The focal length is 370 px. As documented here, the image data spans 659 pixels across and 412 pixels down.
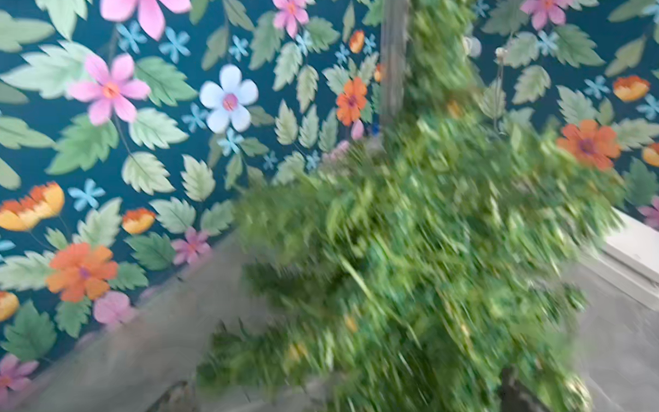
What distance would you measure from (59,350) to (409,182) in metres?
0.532

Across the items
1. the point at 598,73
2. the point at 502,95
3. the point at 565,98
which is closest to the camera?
the point at 598,73

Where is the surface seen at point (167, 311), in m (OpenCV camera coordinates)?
(-0.215, 0.131, 0.512)

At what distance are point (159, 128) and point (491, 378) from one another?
1.464 feet

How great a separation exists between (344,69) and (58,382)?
0.580 meters

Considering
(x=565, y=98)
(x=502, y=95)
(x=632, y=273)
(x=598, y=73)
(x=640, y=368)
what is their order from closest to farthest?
1. (x=640, y=368)
2. (x=632, y=273)
3. (x=598, y=73)
4. (x=565, y=98)
5. (x=502, y=95)

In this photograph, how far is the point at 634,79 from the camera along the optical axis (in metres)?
0.477

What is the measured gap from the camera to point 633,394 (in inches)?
15.05

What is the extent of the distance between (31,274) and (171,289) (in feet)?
0.507

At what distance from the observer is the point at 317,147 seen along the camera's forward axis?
690 millimetres

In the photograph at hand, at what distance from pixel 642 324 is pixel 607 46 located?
349 millimetres

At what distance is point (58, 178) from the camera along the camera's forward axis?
0.417 metres

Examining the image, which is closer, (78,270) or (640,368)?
(640,368)

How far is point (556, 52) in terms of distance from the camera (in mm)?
527

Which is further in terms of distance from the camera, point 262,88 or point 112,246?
point 262,88

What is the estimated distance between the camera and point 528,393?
83 millimetres

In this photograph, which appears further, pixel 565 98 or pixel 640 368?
pixel 565 98

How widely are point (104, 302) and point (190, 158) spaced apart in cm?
21.1

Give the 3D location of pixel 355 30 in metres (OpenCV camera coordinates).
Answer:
(0.047, -0.291, 0.633)

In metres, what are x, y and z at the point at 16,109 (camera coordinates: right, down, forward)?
(-0.296, -0.088, 0.365)

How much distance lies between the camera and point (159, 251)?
54.3 centimetres

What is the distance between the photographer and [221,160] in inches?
21.83

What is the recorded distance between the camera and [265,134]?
58.9 cm
